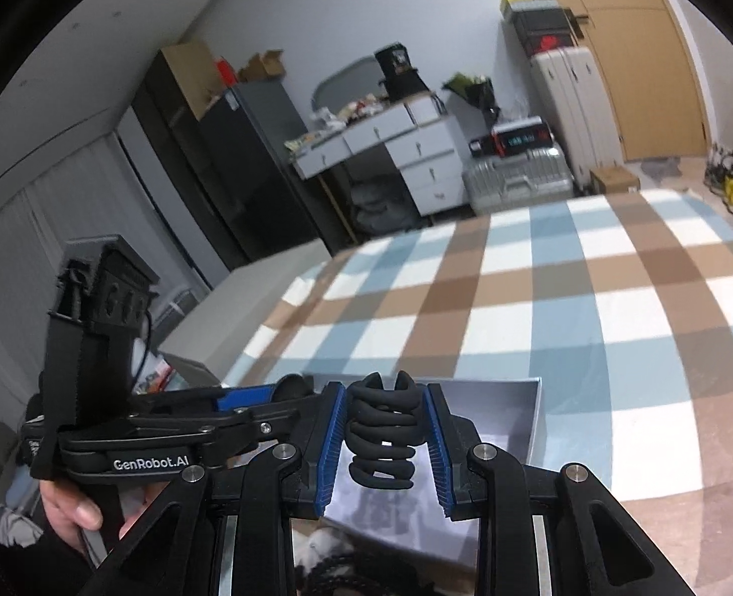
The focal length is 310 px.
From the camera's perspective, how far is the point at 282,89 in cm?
185.5

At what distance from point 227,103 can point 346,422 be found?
2.177 metres

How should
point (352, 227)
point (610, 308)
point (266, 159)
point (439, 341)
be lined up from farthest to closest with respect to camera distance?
point (352, 227)
point (266, 159)
point (439, 341)
point (610, 308)

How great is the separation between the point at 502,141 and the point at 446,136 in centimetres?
36.5

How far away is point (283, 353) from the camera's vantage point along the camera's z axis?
1.380ft

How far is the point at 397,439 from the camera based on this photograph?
114 mm

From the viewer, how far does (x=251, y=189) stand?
2007 millimetres

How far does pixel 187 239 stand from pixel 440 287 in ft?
10.368

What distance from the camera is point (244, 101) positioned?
1581 millimetres

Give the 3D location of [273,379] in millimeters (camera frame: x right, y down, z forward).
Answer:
(-122, 104, 379)

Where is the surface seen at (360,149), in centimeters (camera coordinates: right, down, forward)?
(-4.0, -80.6, 154.8)

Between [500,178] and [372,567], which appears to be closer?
[372,567]

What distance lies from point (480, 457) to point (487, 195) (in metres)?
1.345

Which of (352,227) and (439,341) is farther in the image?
(352,227)

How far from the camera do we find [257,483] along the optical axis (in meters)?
0.063

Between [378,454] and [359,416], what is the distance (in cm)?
1.7

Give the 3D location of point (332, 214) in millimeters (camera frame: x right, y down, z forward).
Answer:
(-242, -578, 2097)

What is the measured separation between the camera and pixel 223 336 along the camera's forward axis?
46.8 centimetres

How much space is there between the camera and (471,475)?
6.9 cm

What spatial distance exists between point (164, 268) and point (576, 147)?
3660 millimetres

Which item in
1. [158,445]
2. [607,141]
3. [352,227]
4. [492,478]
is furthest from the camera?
[352,227]

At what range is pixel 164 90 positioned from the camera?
172.1 cm

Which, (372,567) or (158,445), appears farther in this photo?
(372,567)
